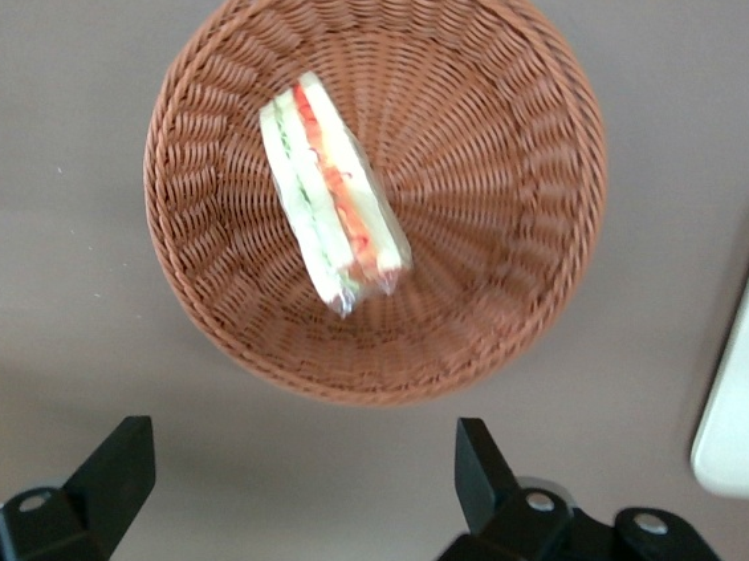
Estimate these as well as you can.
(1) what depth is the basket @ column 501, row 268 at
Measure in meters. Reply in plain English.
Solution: The depth is 0.373 meters.
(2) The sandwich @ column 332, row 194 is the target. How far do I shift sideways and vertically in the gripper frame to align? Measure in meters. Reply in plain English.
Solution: Move the gripper 0.005 meters to the right and 0.068 meters up.
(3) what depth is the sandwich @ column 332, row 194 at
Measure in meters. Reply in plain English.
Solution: The depth is 0.280 meters.
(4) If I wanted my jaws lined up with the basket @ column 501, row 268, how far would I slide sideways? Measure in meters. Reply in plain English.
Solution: 0.126 meters to the right.
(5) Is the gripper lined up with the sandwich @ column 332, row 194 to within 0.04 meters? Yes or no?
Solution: no
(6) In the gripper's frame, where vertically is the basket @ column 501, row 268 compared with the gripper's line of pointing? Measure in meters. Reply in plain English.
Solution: Offset is 0.011 meters up.
